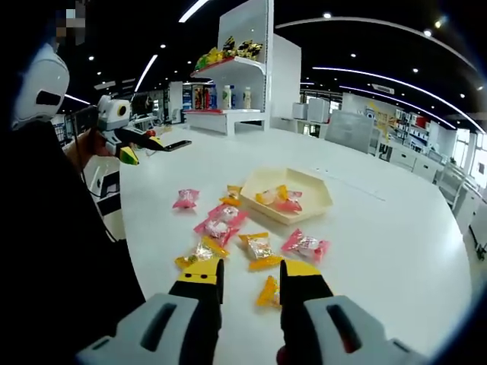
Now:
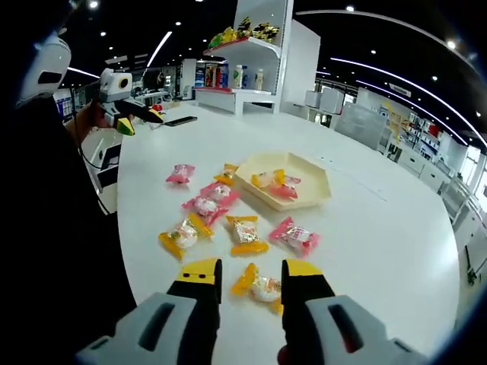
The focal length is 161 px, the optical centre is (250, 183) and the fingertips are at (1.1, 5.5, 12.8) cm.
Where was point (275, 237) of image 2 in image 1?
[287, 249]
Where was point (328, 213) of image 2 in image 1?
[332, 220]
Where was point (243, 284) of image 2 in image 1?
[266, 296]
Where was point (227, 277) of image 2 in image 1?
[249, 291]
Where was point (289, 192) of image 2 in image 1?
[293, 206]
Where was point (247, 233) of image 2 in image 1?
[262, 248]
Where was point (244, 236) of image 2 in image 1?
[259, 252]
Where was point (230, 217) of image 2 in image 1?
[242, 236]
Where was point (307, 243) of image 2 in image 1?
[319, 250]
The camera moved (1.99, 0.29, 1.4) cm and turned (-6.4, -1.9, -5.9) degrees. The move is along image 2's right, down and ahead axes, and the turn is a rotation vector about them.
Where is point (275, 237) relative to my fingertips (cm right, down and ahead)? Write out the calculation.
In image 1: (287, 249)
Lens distortion: too large to triangulate
Estimated depth ~ 22.7 cm
Right of the camera ~ 3.6 cm
Down from the camera ~ 8.0 cm
Offset = (right, down, depth) - fingertips = (3.6, 8.0, 22.7) - (1.1, 5.5, 12.8) = (2.5, 2.5, 9.9) cm
Between the fingers? no
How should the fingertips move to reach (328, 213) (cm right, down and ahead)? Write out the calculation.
In image 1: (332, 220)
Lens distortion: too large to triangulate
Estimated depth ~ 29.0 cm
Right of the camera ~ 15.5 cm
Down from the camera ~ 6.0 cm
Offset = (right, down, depth) - fingertips = (15.5, 6.0, 29.0) - (1.1, 5.5, 12.8) = (14.4, 0.5, 16.2) cm
Between the fingers? no
